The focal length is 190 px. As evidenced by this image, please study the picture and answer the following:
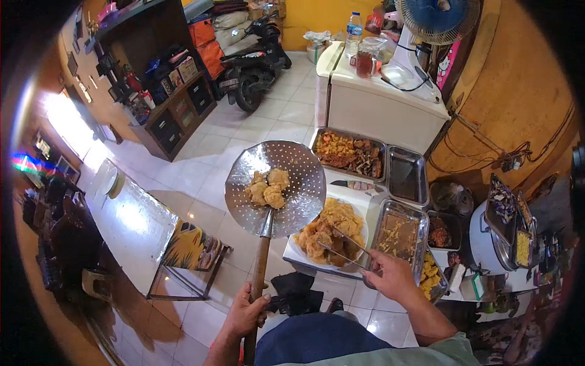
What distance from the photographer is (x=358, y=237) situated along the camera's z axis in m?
0.509

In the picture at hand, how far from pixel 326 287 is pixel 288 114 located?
178.6 cm

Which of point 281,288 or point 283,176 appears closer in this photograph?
point 283,176

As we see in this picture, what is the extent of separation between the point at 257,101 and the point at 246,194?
1961 millimetres

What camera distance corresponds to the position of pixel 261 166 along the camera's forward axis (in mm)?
483

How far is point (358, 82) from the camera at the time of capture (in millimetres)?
530

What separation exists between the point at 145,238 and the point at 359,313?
1452mm

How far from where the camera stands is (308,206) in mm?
454

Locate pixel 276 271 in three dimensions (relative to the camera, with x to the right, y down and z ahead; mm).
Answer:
(-166, 586, 1252)

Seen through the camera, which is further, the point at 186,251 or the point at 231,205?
the point at 186,251

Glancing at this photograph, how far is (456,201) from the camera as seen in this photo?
73.7 cm

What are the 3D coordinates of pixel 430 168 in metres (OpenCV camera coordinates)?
(0.681, -0.112, 0.800)

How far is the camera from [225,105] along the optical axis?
2.189 m

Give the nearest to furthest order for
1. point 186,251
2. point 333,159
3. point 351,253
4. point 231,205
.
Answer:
point 231,205
point 351,253
point 333,159
point 186,251

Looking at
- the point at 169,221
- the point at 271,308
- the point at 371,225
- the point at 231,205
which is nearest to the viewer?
the point at 231,205

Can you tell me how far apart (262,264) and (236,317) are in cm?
13.5

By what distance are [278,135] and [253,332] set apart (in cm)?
176.9

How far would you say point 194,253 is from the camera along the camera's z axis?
0.909m

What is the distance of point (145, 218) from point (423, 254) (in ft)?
4.237

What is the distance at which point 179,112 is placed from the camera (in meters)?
1.632

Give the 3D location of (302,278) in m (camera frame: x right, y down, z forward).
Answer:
(0.020, 0.616, 1.211)

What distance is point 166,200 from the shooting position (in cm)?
153.5

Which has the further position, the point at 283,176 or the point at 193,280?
the point at 193,280
